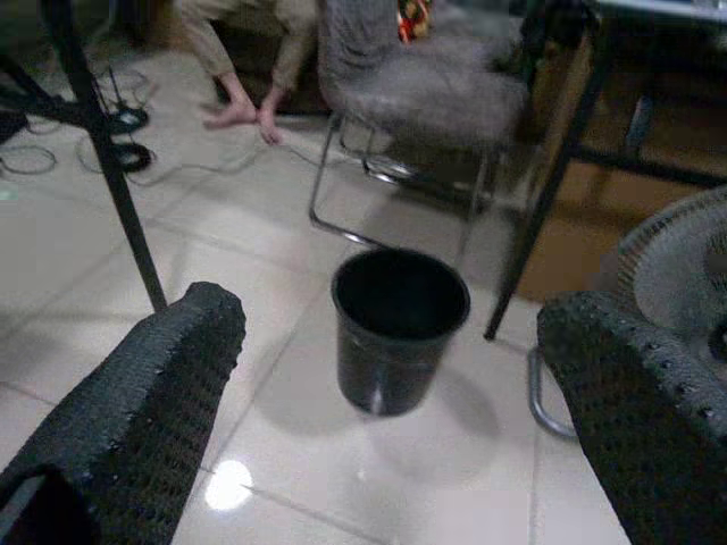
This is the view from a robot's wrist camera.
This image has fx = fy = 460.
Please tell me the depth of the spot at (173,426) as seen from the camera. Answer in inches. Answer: The depth is 2.7 inches.
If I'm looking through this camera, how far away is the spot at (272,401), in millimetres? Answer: Looks like 907 millimetres.
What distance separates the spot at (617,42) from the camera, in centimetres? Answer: The spot at (617,42) sits about 62.4 centimetres away.
